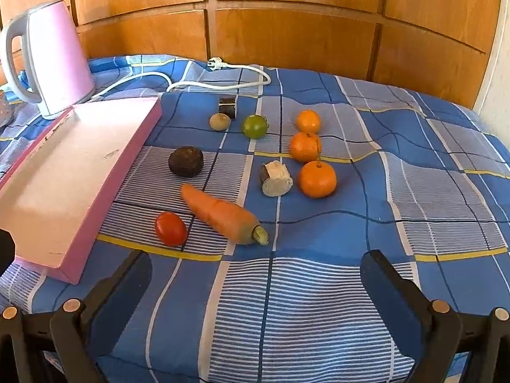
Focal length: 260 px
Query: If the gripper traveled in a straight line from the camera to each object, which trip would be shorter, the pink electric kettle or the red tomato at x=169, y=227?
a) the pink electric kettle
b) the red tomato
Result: b
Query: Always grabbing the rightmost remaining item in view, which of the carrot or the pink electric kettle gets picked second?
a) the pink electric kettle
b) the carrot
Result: a
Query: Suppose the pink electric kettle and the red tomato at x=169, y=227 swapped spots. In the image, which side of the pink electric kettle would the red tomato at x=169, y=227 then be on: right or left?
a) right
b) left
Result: b
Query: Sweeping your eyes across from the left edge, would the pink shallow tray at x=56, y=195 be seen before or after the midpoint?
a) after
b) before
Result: b
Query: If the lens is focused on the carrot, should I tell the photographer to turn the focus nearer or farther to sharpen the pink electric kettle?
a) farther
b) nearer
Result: a
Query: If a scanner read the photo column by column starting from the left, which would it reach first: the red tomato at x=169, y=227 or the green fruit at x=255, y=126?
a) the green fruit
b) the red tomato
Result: b
